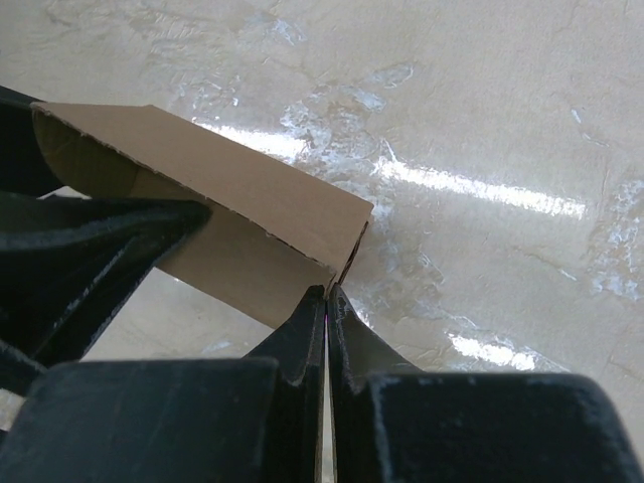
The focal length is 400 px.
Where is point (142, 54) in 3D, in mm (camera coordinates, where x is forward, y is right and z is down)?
(278, -133, -137)

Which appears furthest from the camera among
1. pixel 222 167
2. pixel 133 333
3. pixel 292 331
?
pixel 133 333

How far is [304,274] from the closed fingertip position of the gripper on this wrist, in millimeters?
25

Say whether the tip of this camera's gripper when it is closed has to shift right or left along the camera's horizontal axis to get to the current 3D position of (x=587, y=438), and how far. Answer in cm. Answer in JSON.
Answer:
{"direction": "right", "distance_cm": 2.1}

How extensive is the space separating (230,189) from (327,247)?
4.1cm

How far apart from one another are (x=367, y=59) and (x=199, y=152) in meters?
0.153

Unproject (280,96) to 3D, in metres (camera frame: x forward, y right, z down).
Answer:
(0.267, -0.034, -0.102)

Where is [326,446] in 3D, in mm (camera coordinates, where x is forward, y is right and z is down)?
(111, -1, 56)

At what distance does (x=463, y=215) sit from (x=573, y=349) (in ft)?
0.369

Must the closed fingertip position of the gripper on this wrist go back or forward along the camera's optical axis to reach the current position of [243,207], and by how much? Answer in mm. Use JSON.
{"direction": "back", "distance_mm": 20}

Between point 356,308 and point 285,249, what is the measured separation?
11.4cm

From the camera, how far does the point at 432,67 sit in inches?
9.90

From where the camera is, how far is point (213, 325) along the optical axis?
11.35 inches

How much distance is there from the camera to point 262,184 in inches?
5.82

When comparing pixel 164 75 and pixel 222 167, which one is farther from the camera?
pixel 164 75

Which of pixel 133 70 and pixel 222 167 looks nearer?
pixel 222 167

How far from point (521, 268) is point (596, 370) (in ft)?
0.271

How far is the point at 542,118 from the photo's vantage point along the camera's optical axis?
0.245 metres

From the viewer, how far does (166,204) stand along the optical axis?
145mm

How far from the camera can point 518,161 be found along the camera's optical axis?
0.249 m

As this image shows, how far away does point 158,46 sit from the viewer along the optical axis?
27.5cm

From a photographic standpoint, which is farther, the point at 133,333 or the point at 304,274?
the point at 133,333

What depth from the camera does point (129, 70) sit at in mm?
280

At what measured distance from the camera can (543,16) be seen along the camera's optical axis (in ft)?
0.787

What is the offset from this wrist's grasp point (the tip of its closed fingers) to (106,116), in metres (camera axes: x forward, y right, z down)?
(0.000, -0.084, -0.068)

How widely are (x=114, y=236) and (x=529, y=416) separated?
0.129m

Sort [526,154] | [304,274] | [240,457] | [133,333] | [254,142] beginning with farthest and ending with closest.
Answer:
[133,333]
[254,142]
[526,154]
[304,274]
[240,457]
